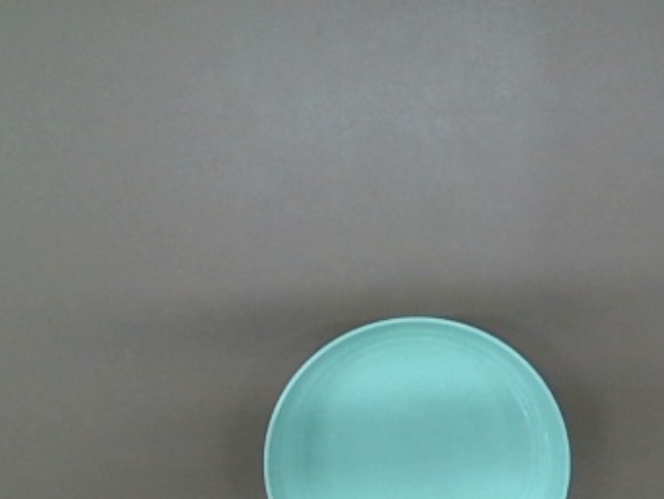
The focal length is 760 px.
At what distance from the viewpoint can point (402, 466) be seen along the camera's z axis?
1.624 ft

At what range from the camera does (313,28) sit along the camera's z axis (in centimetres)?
48.4

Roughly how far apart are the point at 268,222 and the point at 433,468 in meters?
0.20

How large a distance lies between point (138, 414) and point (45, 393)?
6.4 centimetres

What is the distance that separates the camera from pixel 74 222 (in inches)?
20.00

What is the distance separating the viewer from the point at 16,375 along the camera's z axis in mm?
520

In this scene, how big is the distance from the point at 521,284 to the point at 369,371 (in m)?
0.12

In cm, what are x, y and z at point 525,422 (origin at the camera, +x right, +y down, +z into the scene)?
(12.7, 11.4, 48.1)

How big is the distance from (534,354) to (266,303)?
0.592ft

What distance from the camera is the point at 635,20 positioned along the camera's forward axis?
0.46 metres

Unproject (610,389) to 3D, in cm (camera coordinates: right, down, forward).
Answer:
(18.6, 9.4, 48.4)

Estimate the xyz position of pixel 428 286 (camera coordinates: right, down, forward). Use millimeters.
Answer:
(64, 25, 490)

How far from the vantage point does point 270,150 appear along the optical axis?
0.49 meters

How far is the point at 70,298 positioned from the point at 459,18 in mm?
311

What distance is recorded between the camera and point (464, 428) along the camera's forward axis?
489mm

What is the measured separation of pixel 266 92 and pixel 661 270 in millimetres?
280

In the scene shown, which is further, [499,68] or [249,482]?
[249,482]

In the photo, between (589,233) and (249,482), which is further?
(249,482)

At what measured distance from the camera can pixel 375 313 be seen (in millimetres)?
495

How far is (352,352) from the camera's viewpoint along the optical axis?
486 millimetres
